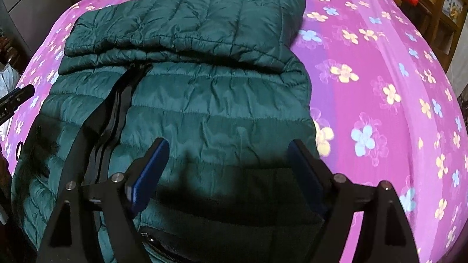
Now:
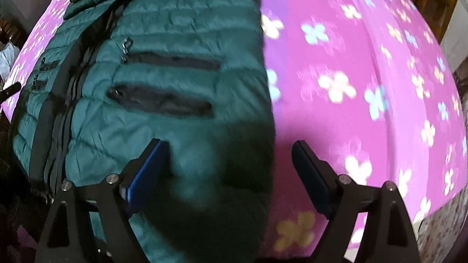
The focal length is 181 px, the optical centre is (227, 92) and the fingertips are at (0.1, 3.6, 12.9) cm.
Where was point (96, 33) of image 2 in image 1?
[101, 130]
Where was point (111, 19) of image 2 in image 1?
[116, 108]
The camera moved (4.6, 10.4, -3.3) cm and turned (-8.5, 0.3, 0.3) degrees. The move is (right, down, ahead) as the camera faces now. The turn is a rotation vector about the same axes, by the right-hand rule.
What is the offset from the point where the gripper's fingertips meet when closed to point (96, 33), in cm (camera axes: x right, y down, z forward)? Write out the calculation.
Match in image 1: (101, 130)
Lens distortion: too large to triangulate
Depth: about 20.2 cm
Right of the camera: about -19.0 cm
Down from the camera: about -8.5 cm
From the fingertips = (right, down, depth) - fingertips = (-19.0, -8.5, 20.2) - (0.1, 3.6, 12.9) = (-19.1, -12.1, 7.3) cm
Between the fingers? no
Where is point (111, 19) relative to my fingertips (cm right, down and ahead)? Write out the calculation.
Match in image 1: (116, 108)
Lens distortion: too large to triangulate
Depth: about 21.6 cm
Right of the camera: about -17.5 cm
Down from the camera: about -11.1 cm
From the fingertips = (right, down, depth) - fingertips = (-17.5, -11.1, 21.6) - (0.1, 3.6, 12.9) = (-17.6, -14.7, 8.7) cm
Between the fingers? no
